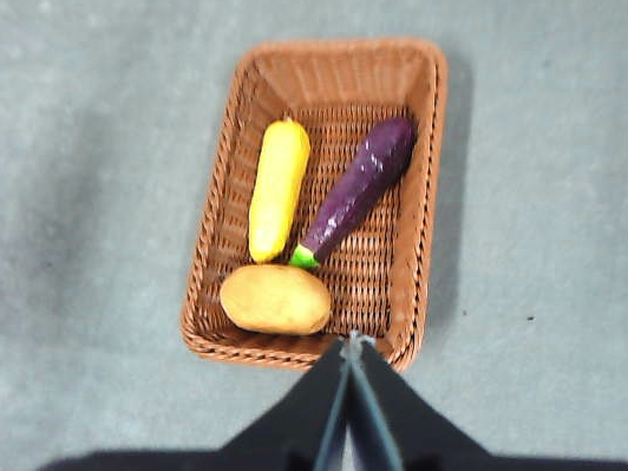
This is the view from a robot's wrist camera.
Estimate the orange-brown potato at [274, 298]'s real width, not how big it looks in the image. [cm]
5.4 cm
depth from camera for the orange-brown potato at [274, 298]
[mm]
407 mm
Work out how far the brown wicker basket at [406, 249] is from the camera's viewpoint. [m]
0.427 m
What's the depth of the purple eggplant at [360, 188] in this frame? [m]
0.448 m
